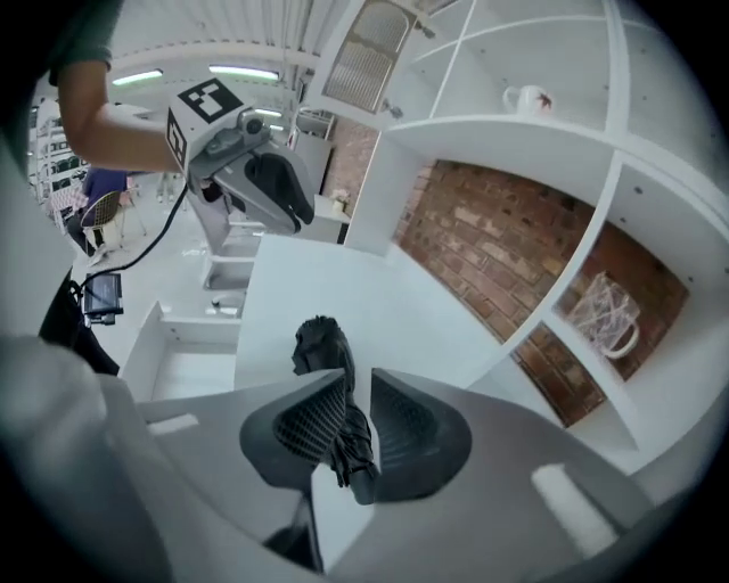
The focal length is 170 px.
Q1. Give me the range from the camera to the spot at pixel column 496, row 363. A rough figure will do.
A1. 23 cm, roughly.

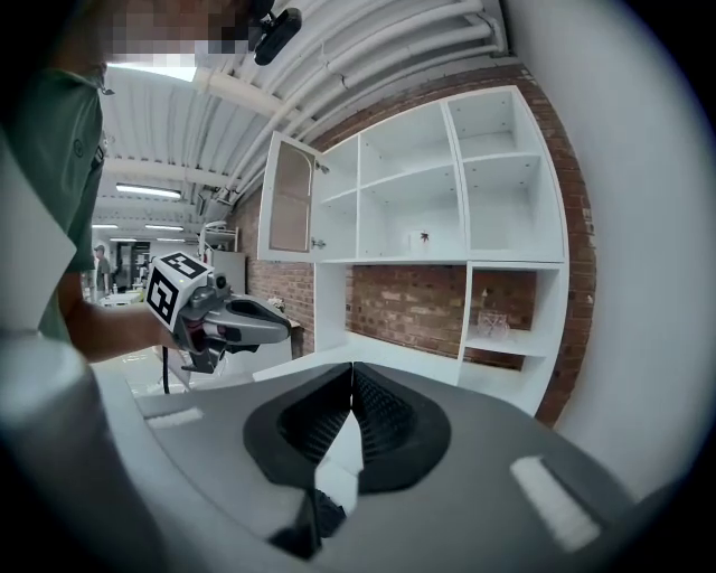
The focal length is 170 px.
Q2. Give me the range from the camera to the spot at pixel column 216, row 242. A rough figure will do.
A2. 278 cm, roughly.

